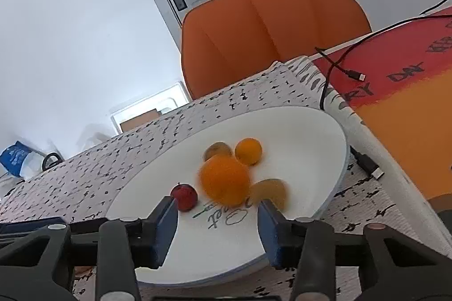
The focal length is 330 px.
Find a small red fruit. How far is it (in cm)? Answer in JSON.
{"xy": [185, 194], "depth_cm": 28.4}
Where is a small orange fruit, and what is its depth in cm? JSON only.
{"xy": [224, 178], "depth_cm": 25.4}
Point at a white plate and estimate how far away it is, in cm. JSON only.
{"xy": [217, 244], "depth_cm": 23.2}
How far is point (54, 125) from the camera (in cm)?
193.0
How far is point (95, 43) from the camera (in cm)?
174.9
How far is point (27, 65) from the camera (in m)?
1.78
